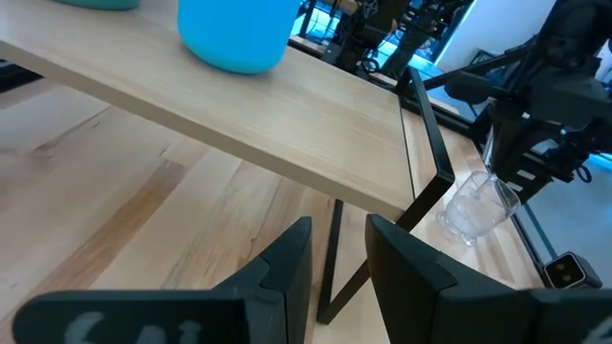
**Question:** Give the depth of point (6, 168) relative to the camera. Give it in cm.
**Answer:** 27.3

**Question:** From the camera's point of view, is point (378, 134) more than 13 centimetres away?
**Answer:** yes

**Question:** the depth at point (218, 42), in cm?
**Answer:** 21.8

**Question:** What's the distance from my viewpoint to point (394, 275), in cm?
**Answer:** 7.9

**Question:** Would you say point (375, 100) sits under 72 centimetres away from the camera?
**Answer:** yes

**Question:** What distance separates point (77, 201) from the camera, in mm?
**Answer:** 274

